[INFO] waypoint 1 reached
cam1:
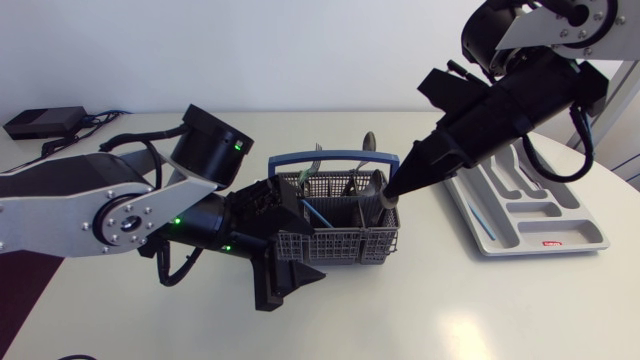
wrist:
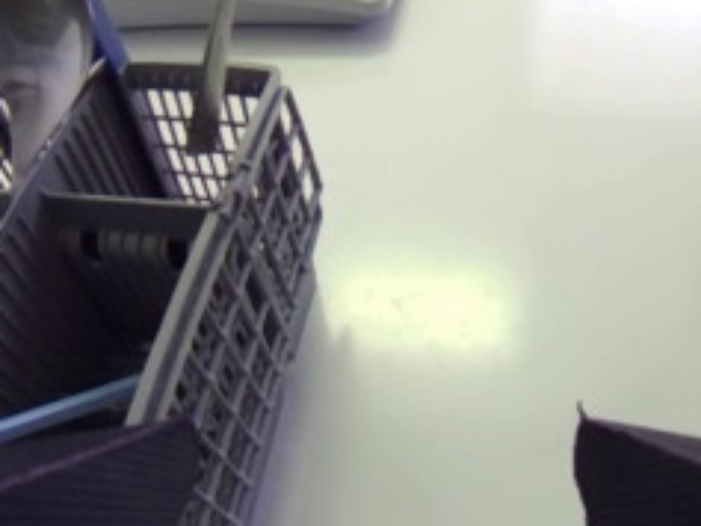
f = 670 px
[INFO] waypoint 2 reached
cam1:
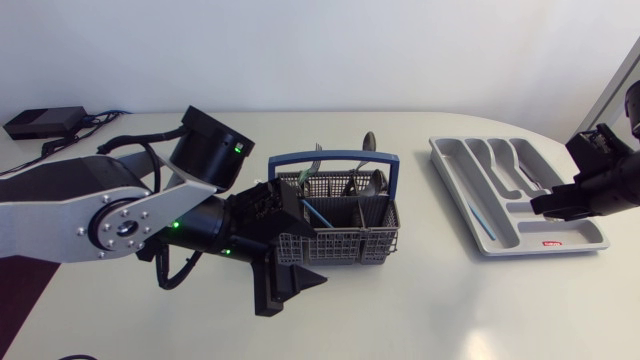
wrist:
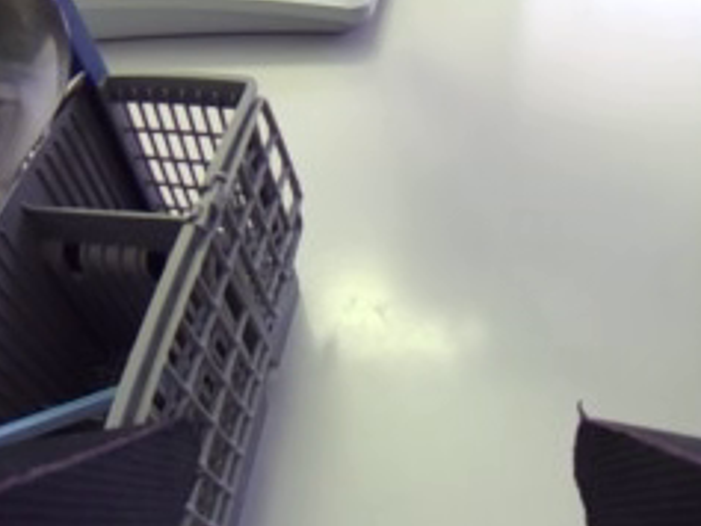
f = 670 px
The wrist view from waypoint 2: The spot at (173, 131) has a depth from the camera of 25.5 cm.
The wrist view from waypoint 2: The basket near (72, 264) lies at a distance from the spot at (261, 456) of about 11.0 cm.
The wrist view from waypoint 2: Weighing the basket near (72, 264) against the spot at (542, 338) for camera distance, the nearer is the basket near (72, 264).
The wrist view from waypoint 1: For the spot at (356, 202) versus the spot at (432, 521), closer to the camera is the spot at (432, 521).
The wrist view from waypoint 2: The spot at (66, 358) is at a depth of 24.4 cm.
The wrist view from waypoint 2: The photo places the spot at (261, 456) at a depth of 27.0 cm.
